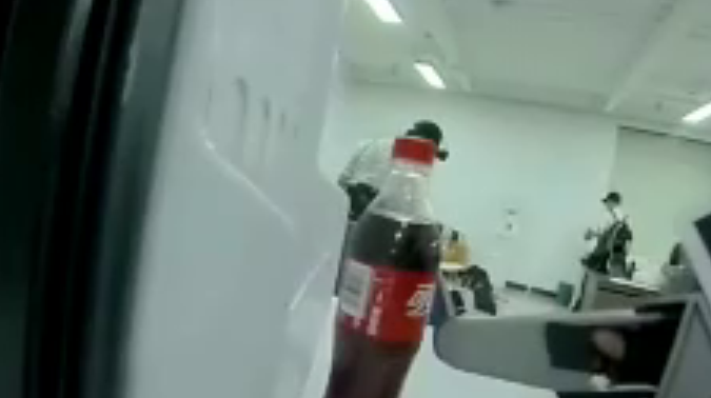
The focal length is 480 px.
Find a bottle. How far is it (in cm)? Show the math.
Location: (390, 285)
Edges: (343, 275), (433, 290)
Span in pixels = √((433 - 343)² + (290 - 275)²) = 91 px
Real span ≈ 5.8 cm
Depth = focal length · real span / span in pixels = 480 · 5.8 / 91 = 30.6 cm
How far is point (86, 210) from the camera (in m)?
0.116
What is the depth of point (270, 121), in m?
0.322
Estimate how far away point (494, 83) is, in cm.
515.7
